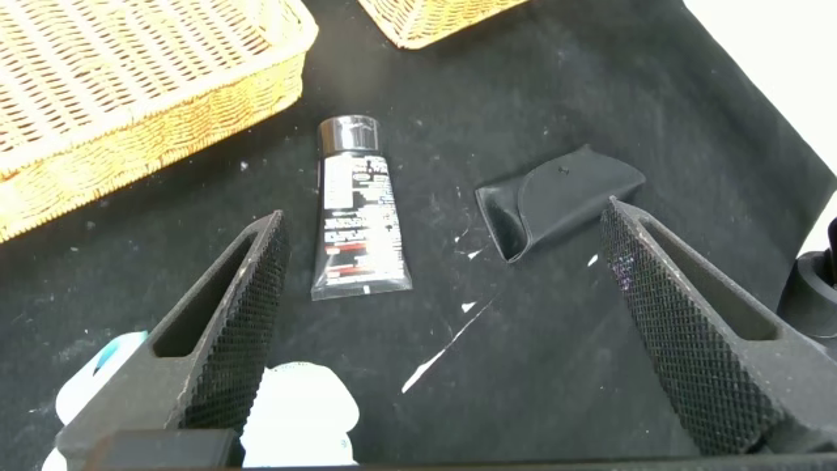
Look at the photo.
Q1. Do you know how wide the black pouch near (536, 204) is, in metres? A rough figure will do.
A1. 0.07 m

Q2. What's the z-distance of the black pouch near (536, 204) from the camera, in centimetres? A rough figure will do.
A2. 38 cm

